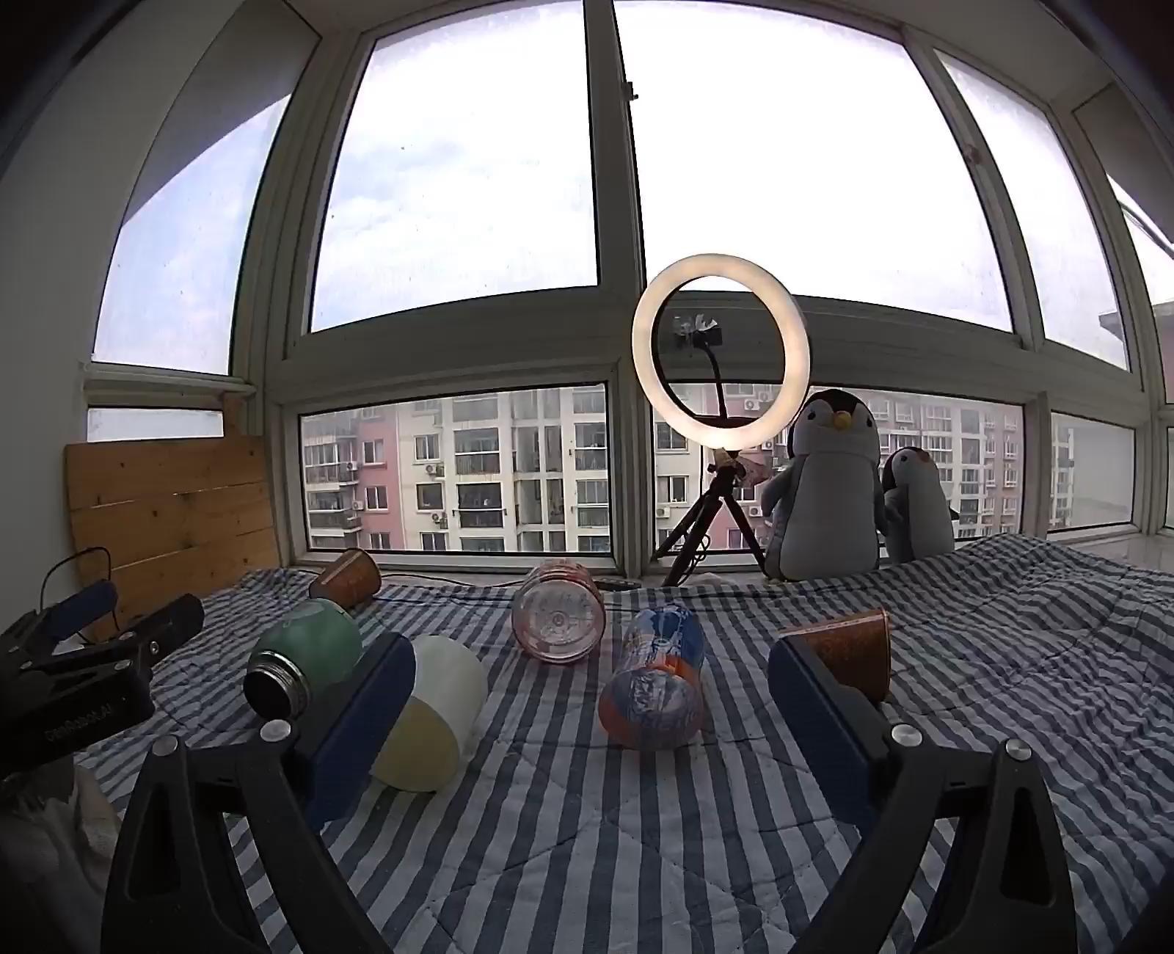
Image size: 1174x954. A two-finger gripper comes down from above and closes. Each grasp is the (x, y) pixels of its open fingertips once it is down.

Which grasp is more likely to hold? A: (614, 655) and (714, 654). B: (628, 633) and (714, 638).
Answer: A

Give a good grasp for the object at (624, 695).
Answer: [[608, 668], [715, 671]]

